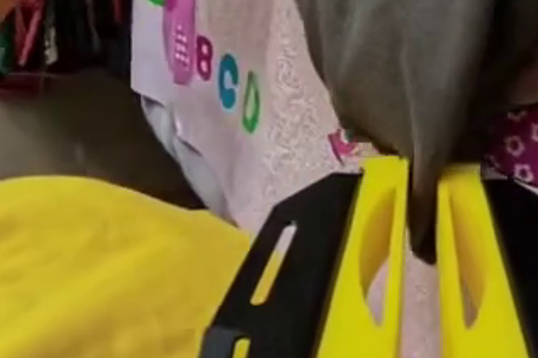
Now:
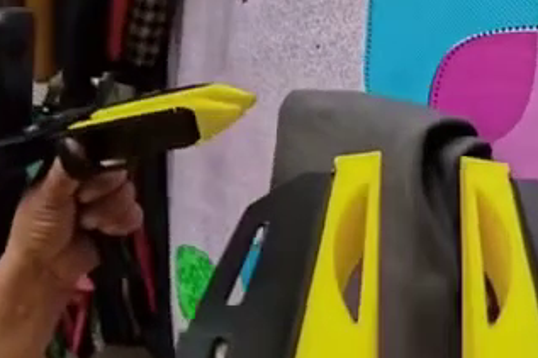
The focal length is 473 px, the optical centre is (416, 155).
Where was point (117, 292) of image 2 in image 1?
[80, 0]
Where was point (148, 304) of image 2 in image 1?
[112, 14]
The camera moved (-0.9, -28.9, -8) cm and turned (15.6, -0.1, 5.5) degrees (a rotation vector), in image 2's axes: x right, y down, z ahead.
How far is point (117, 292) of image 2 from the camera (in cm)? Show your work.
Same point in image 1: (80, 0)
Lens distortion: too large to triangulate
Depth ~ 78.7 cm
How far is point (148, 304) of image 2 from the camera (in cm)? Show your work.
Same point in image 1: (112, 14)
Lens distortion: too large to triangulate
Depth ~ 82.8 cm
